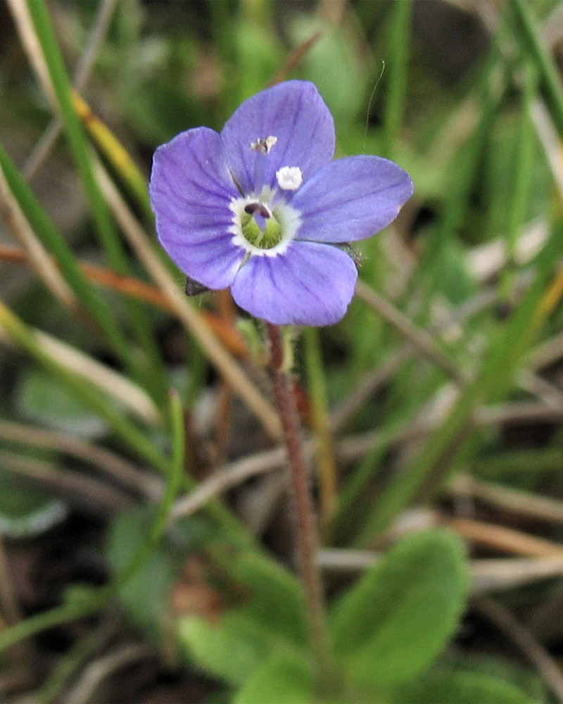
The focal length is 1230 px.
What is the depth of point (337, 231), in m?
0.049
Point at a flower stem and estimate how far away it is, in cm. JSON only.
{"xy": [300, 505], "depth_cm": 5.6}
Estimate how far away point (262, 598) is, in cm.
6.7
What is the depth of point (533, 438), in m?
0.080
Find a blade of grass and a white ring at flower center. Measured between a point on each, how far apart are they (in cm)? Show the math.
Blade of grass: at (189, 310), depth ≈ 6.5 cm
White ring at flower center: at (281, 215), depth ≈ 5.2 cm
Difference in the image plane ≈ 0.6 cm
Depth difference = 6.5 - 5.2 = 1.3 cm
Distance = sqrt(difference in the image plane^2 + depth difference^2) = sqrt(0.6^2 + 1.3^2) = 1.4 cm
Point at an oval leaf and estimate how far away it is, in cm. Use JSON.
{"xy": [401, 610], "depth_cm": 6.3}
